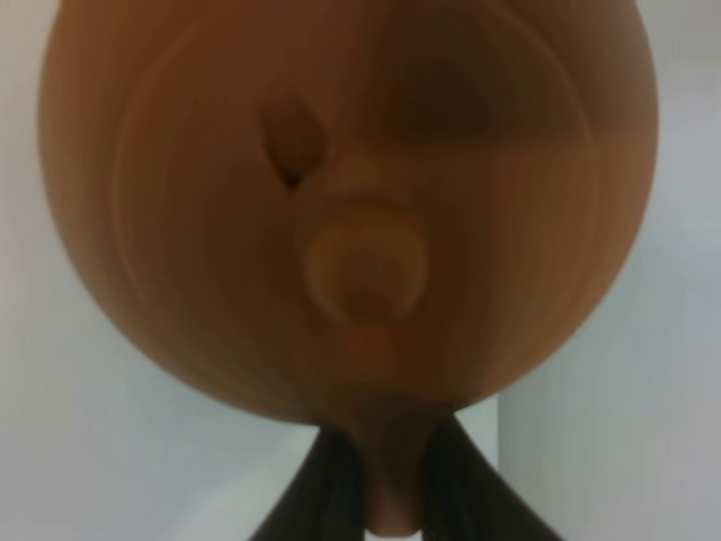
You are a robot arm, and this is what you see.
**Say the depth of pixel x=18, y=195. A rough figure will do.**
Looks like 0.13m.

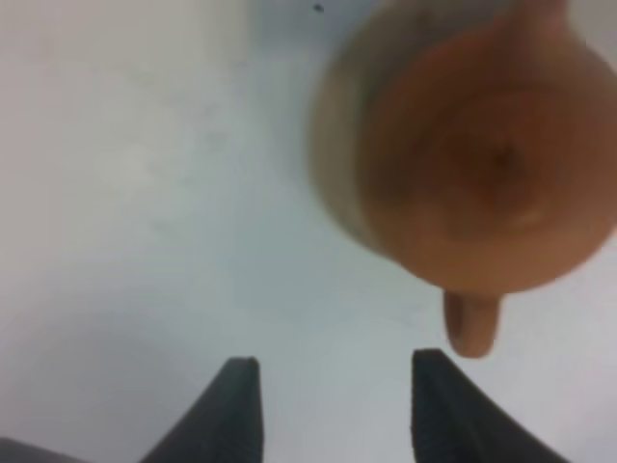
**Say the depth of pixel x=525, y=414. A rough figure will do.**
Looks like 0.28m.

